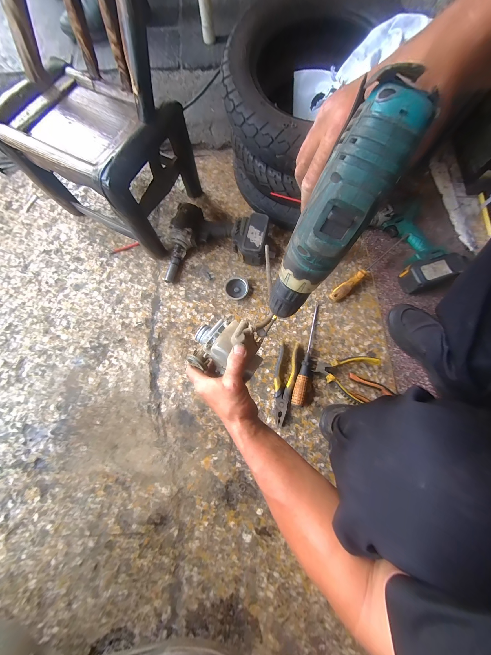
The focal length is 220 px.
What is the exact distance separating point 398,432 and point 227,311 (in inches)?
17.74

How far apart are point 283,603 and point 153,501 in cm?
32.6

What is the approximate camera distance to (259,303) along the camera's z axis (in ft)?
1.854

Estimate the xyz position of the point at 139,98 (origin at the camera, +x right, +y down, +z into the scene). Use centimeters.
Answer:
(-18.5, -40.1, 38.1)

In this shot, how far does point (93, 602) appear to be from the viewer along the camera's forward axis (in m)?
0.434

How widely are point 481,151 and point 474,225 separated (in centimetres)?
17.8

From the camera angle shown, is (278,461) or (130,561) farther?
(130,561)

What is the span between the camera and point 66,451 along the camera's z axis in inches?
19.55

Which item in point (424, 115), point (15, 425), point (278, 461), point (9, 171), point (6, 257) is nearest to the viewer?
point (424, 115)

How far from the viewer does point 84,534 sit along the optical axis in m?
0.461

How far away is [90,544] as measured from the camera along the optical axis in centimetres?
45.6

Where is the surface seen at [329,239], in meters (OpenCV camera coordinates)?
(0.066, -0.069, 0.171)

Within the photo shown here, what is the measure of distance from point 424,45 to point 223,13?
0.937 metres

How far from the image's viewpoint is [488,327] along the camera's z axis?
36.1 cm

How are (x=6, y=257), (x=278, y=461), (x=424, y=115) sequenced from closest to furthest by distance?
(x=424, y=115), (x=278, y=461), (x=6, y=257)

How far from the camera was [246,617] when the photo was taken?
423 millimetres

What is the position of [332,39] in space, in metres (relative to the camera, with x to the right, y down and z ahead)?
(0.186, -0.617, 0.466)

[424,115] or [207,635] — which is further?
[207,635]

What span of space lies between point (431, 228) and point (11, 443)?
117.7cm

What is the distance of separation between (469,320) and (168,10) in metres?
1.179

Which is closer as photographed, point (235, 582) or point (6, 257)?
point (235, 582)

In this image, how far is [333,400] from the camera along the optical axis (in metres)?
0.508

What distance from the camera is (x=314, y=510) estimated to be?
0.240 metres
